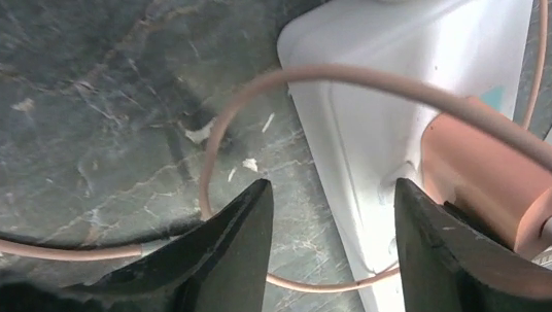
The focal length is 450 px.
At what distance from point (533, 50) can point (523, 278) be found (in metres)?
0.17

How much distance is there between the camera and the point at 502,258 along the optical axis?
77mm

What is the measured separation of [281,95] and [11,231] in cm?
8.5

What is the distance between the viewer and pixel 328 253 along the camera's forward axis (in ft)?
0.73

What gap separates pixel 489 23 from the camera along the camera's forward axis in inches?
4.85

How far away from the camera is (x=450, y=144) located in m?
0.13

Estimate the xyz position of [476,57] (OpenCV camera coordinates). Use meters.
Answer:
(0.062, -0.031, 0.130)

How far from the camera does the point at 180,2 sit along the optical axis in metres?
0.11

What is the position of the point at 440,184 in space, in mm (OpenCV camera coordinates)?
(55, 10, 144)

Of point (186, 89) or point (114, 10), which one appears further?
point (186, 89)

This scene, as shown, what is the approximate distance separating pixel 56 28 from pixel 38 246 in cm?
6.8

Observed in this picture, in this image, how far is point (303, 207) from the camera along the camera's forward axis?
18.9 centimetres

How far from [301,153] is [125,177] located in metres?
0.06

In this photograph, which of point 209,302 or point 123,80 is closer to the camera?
point 209,302

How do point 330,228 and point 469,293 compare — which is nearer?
point 469,293

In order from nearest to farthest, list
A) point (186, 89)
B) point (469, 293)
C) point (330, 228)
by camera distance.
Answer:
point (469, 293), point (186, 89), point (330, 228)

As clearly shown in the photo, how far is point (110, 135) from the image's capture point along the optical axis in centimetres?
12.8

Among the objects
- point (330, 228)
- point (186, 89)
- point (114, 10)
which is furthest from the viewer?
point (330, 228)

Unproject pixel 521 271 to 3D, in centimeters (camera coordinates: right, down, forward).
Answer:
(4.0, 1.9, 6.9)

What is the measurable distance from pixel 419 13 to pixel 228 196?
91 mm

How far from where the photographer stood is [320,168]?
0.518 feet

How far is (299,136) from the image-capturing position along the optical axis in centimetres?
16.1

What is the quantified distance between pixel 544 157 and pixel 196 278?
0.327 ft
